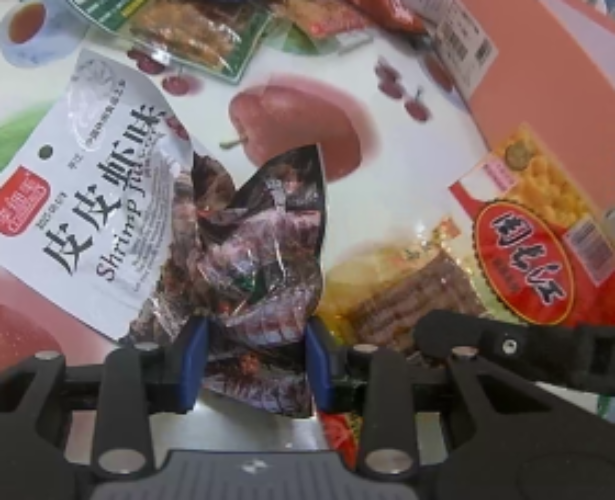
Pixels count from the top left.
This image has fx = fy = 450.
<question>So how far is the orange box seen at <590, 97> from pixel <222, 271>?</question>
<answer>23.8 cm.</answer>
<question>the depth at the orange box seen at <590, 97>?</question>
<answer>22.5 cm.</answer>
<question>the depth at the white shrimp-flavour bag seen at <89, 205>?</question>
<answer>19.0 cm.</answer>
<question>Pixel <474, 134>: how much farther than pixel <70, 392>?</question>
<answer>22.6 cm.</answer>
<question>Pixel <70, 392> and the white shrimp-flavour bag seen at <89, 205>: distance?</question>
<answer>12.7 cm.</answer>
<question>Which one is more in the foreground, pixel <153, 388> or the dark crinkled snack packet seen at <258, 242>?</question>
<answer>Pixel <153, 388>.</answer>
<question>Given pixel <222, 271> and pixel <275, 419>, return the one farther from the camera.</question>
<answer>Pixel <275, 419>.</answer>
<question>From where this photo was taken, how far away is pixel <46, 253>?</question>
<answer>17.2 cm.</answer>
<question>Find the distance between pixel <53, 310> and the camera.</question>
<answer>16.2 cm.</answer>
